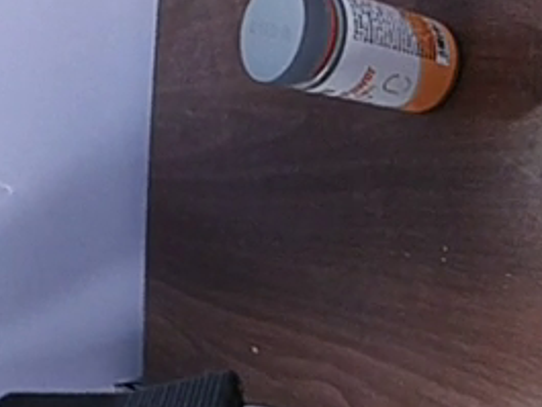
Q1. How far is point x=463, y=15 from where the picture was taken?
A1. 36.0 cm

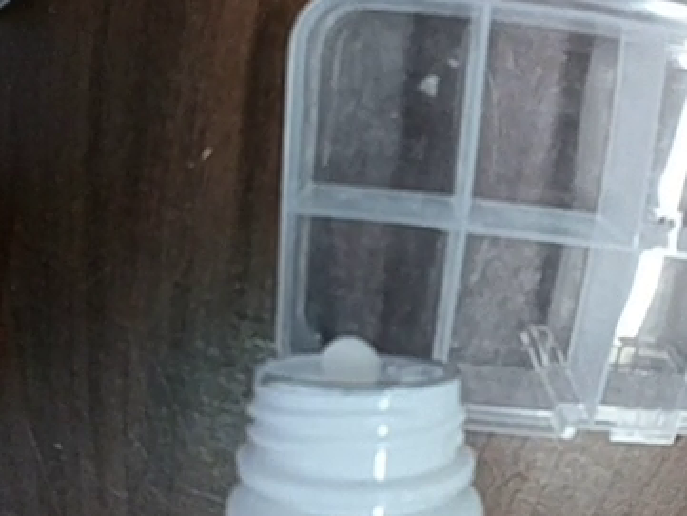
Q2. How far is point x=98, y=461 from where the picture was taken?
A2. 13.4 cm

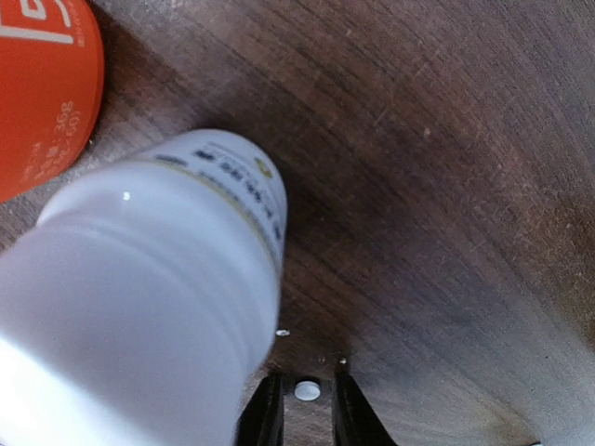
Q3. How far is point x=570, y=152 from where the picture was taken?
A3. 6.3 cm

